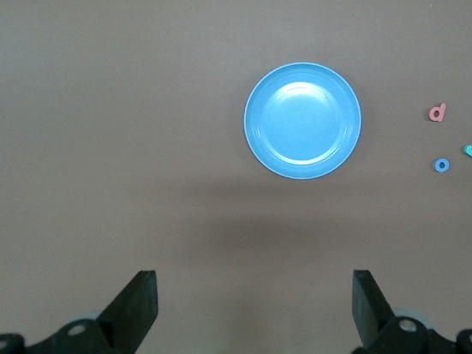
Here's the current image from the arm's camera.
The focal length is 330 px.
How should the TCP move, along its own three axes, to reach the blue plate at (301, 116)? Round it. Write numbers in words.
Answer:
five centimetres right, nine centimetres up and forty-two centimetres forward
